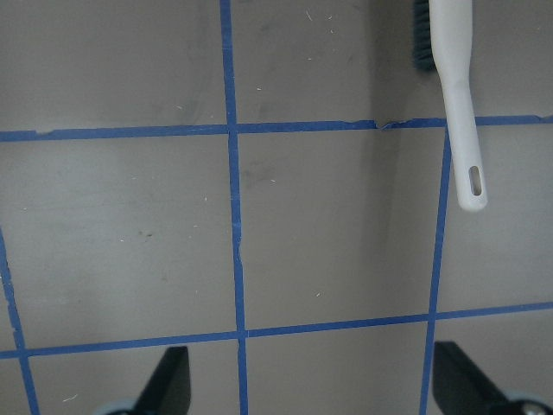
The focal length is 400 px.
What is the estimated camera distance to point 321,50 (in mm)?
401

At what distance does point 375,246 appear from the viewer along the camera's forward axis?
46.5cm

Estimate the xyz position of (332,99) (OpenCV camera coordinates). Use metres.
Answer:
(0.056, -0.113, 0.415)

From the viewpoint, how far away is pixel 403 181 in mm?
448

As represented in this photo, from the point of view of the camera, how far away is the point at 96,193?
40.9cm

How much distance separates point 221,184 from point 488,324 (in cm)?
38.5

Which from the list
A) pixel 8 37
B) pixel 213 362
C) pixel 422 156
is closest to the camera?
pixel 8 37

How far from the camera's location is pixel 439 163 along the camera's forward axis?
1.471 feet

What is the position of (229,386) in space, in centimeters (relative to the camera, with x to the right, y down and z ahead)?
(-5.9, 21.6, 48.9)

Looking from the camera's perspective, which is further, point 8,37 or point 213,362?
point 213,362

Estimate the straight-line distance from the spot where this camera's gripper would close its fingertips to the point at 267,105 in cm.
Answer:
29.7

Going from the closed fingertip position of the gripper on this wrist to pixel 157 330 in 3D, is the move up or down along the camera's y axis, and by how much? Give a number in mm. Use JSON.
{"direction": "down", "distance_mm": 81}

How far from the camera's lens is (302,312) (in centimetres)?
47.6

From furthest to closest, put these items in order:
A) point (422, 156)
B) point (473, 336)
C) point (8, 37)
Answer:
point (473, 336)
point (422, 156)
point (8, 37)

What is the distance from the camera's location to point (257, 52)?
1.292 feet

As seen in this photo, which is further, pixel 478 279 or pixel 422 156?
pixel 478 279

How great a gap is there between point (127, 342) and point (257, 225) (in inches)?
7.93

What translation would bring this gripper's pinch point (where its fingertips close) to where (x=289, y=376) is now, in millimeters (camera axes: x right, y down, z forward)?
(3, 150, 336)

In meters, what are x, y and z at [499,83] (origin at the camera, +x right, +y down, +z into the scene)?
(0.241, -0.136, 0.433)

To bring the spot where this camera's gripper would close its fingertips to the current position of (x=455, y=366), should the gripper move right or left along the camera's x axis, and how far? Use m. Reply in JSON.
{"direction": "right", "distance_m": 0.044}

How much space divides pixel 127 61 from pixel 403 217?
333mm

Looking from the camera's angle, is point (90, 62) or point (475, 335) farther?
point (475, 335)

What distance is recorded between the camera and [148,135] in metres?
0.401

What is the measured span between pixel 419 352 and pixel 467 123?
301 mm

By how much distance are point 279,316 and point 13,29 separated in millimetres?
395

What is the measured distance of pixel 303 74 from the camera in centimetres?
40.5

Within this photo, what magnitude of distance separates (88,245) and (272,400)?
29.1 cm
